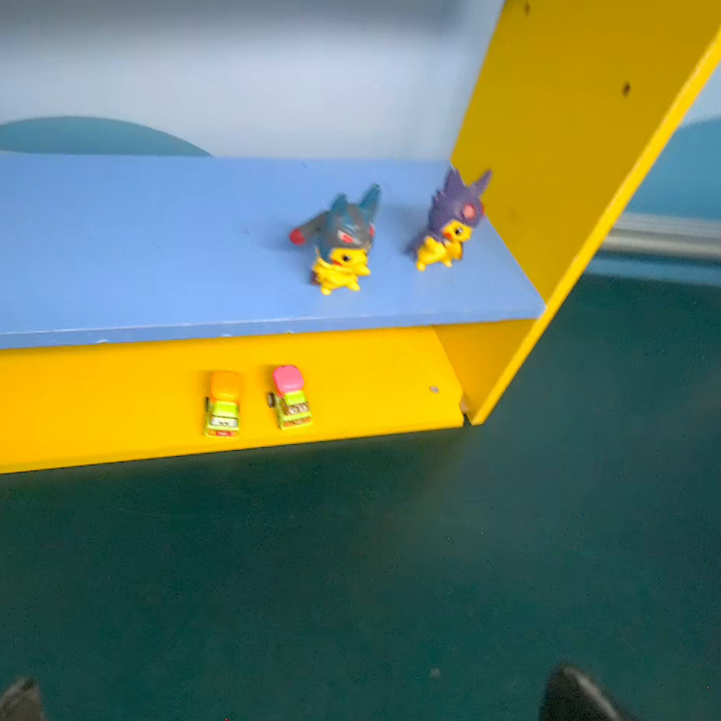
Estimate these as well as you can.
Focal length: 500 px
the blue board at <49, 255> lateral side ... left
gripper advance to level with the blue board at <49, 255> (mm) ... 271
